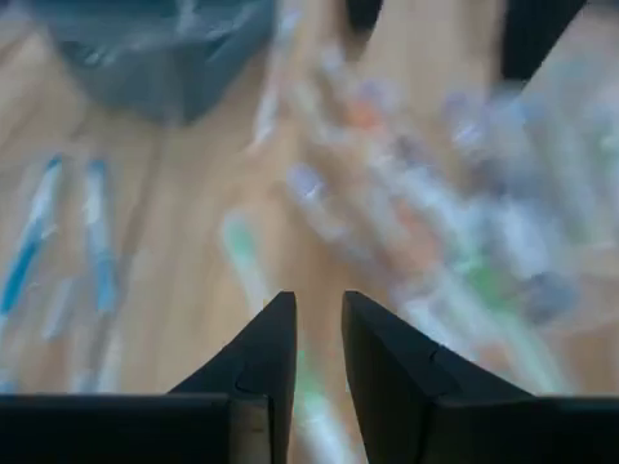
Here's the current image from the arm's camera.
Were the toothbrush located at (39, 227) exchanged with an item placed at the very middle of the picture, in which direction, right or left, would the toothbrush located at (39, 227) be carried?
Right.
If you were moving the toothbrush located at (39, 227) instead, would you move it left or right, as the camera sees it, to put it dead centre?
Right.
